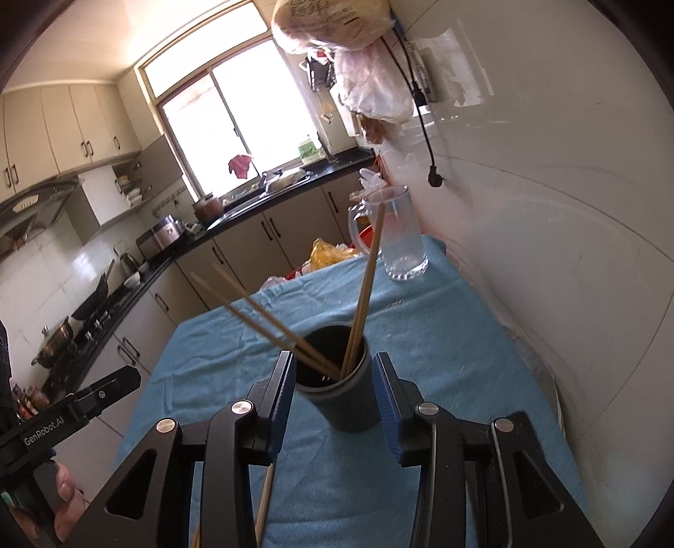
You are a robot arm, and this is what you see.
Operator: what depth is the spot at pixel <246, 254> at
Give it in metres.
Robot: 1.537 metres.
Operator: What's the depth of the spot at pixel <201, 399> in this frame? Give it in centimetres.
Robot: 38.1 centimetres.
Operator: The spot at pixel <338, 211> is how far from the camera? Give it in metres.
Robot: 1.420 metres.
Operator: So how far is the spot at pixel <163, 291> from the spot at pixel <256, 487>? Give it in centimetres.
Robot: 147.5 centimetres.
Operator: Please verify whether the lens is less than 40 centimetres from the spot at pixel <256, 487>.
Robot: Yes.
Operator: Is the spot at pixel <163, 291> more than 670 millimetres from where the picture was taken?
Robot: Yes.
